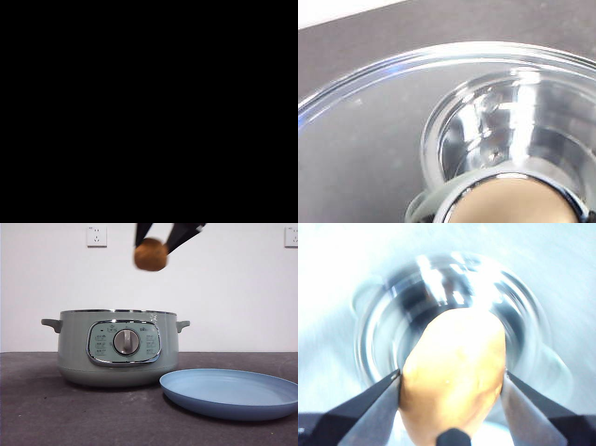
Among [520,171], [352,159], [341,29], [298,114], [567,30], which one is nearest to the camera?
[520,171]

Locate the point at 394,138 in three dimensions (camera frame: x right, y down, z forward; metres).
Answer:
(-0.073, 0.039, 0.621)

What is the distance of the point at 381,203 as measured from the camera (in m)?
0.566

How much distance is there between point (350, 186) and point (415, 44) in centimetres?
29.5

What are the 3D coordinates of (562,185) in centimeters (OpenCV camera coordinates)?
(3.2, 2.1, 11.6)

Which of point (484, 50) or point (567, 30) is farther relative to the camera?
point (567, 30)

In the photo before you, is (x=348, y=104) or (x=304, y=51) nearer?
(x=348, y=104)

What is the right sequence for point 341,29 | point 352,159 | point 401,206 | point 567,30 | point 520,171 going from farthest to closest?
point 341,29, point 567,30, point 352,159, point 401,206, point 520,171

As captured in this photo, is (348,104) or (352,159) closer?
(348,104)

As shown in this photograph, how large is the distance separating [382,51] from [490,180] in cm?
67.4

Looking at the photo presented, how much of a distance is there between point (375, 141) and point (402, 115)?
5.5 centimetres

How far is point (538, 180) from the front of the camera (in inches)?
4.52

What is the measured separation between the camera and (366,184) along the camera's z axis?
58.5 centimetres

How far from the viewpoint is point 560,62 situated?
18.8cm

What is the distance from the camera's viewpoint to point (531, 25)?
0.770 meters

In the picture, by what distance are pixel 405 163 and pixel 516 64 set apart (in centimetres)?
42.8

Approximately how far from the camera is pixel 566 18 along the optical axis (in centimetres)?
77.8

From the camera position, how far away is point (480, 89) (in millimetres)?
192

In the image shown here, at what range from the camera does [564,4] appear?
806 mm

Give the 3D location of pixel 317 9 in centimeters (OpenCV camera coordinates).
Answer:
(-22.3, -17.7, 81.0)

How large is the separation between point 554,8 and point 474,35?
0.168 m

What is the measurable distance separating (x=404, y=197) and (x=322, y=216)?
0.341 feet

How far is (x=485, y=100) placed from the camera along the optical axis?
0.193m
